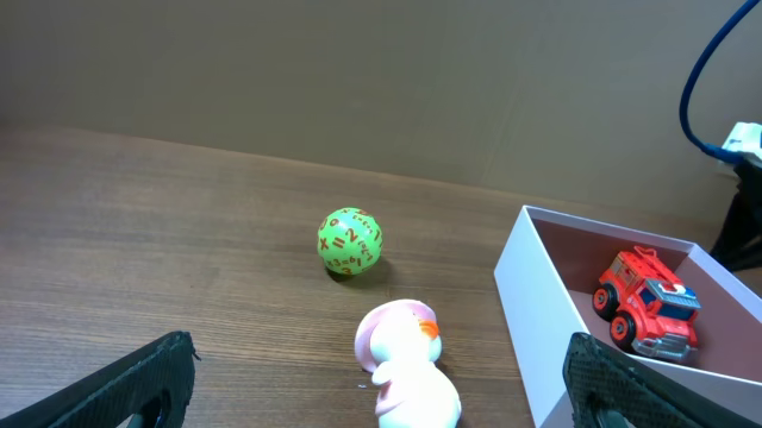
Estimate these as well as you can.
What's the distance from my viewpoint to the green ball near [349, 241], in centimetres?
Somewhere near 35.3cm.

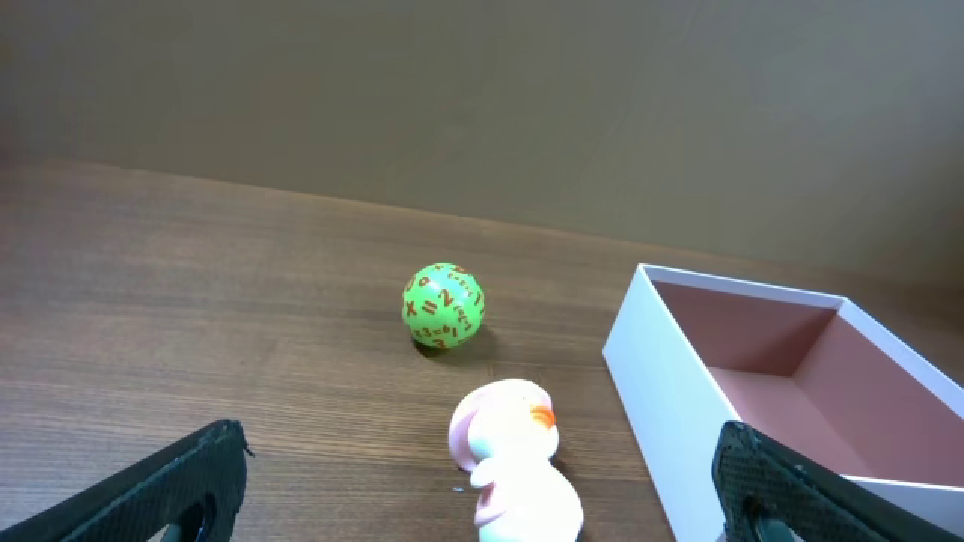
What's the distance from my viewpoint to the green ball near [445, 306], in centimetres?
Somewhere near 35.2cm.

